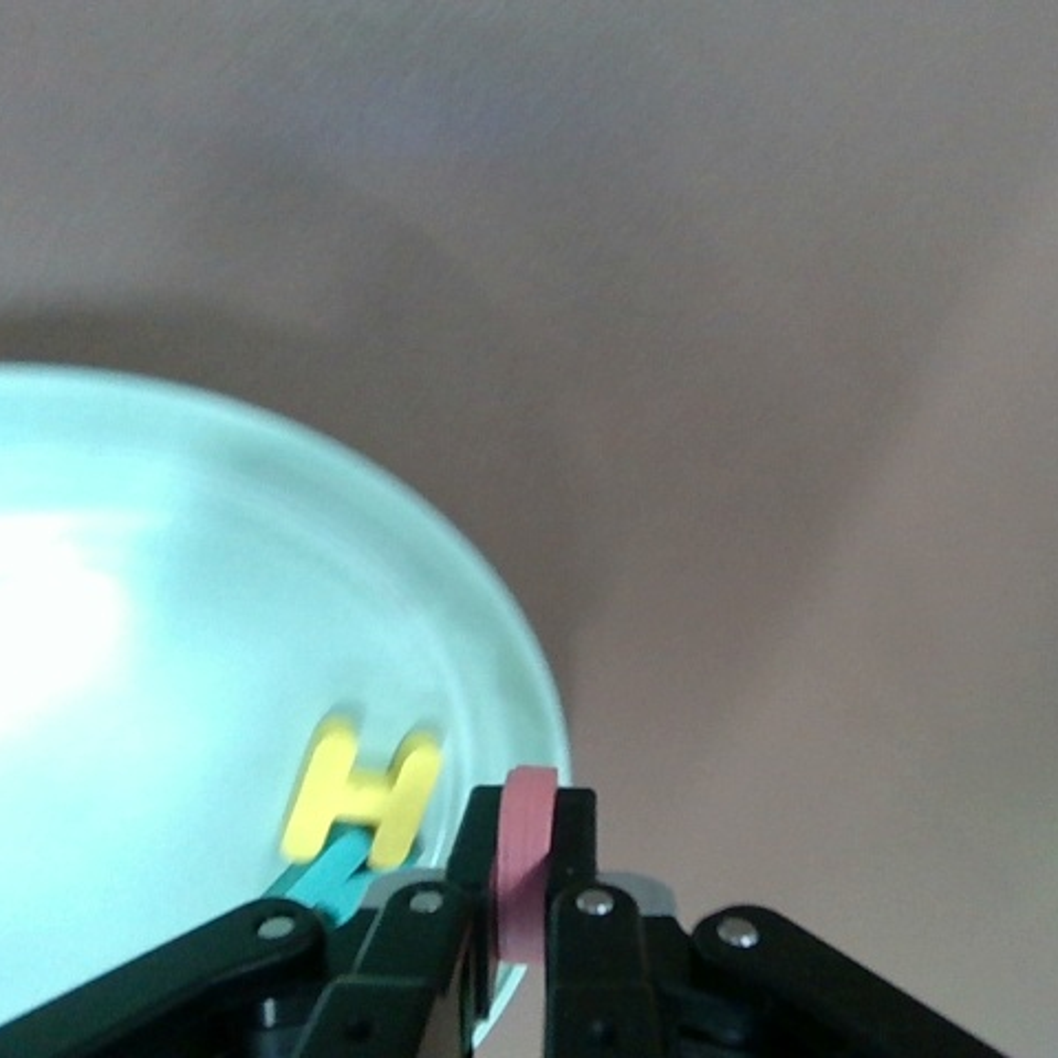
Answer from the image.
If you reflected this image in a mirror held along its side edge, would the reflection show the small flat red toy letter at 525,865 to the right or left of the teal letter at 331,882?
left
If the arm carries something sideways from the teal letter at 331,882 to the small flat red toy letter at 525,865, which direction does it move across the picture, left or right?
right
